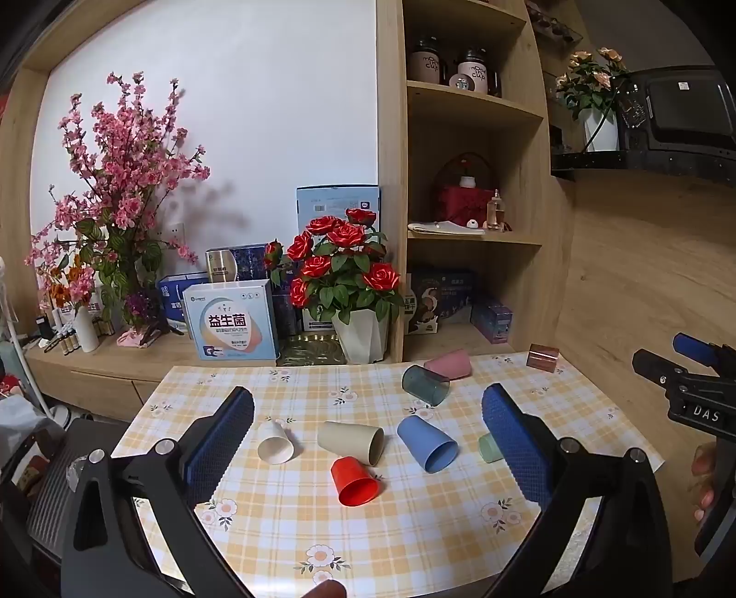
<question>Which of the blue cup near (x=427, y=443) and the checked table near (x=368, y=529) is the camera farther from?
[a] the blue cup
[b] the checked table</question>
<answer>[a] the blue cup</answer>
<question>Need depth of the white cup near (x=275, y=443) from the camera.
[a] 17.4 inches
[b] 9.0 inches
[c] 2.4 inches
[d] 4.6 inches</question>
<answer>[a] 17.4 inches</answer>
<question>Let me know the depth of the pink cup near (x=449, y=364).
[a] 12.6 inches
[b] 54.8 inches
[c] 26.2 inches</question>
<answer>[c] 26.2 inches</answer>
